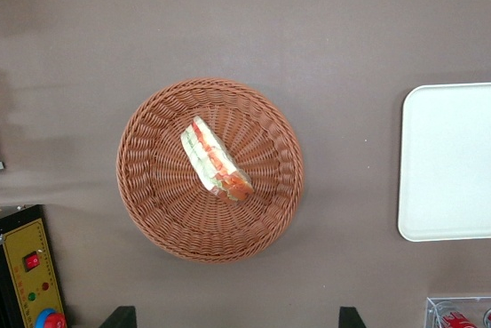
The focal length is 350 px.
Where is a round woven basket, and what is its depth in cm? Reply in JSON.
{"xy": [148, 206], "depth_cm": 57.9}
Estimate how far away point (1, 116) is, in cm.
57.2
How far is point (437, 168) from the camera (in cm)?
58.9
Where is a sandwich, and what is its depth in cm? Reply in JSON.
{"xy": [214, 157], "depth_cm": 48.5}
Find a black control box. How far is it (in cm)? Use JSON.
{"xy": [28, 286], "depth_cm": 55.6}
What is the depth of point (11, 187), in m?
0.601
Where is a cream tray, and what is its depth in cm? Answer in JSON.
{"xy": [477, 162], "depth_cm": 58.6}
